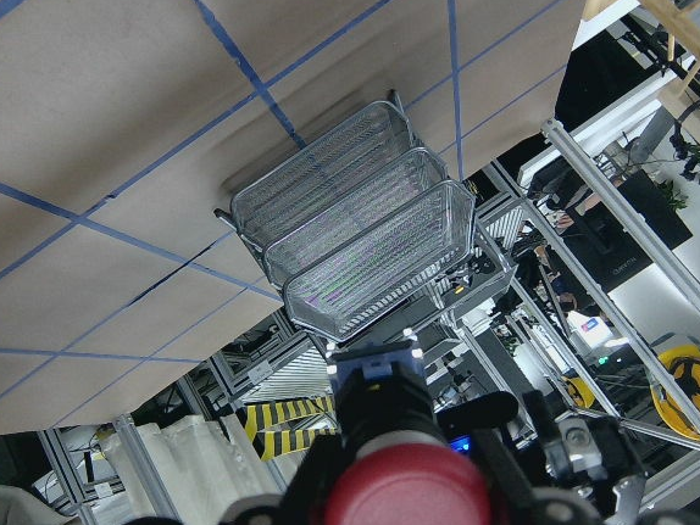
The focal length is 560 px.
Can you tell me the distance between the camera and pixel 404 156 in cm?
68.6

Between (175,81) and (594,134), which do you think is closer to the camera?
(175,81)

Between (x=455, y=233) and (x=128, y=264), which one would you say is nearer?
(x=128, y=264)

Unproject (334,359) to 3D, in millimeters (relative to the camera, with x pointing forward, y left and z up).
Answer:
(176, 5, -30)

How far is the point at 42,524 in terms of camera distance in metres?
2.065

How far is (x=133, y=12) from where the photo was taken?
43.1cm

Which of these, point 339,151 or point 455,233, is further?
point 455,233

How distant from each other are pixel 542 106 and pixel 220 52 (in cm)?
81.3

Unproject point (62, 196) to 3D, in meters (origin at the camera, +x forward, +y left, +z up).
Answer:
(0.565, 0.286, 0.066)

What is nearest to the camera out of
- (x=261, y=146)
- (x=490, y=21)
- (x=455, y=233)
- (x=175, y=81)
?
(x=175, y=81)

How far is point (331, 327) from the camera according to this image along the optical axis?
2.913 feet

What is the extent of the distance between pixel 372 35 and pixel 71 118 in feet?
1.063

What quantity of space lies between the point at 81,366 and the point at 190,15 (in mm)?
691

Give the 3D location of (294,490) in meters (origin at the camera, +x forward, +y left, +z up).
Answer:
(0.125, 0.012, -0.050)

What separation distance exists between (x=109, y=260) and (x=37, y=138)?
255 mm

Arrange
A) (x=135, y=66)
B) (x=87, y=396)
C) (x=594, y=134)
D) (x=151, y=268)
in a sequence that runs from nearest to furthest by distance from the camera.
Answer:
1. (x=135, y=66)
2. (x=151, y=268)
3. (x=87, y=396)
4. (x=594, y=134)

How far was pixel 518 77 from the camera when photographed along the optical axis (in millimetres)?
945

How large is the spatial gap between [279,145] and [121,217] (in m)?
0.207

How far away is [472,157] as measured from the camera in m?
1.166

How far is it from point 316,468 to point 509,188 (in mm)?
1830

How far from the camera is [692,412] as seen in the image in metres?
1.605

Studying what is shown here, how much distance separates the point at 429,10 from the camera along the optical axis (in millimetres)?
643

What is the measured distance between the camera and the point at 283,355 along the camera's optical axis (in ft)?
6.498
